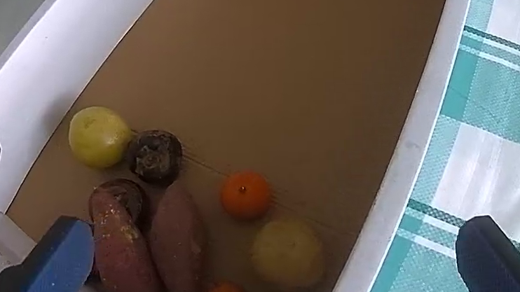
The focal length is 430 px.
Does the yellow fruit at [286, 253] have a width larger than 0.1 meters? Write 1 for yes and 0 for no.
0
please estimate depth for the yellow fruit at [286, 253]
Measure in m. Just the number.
0.252
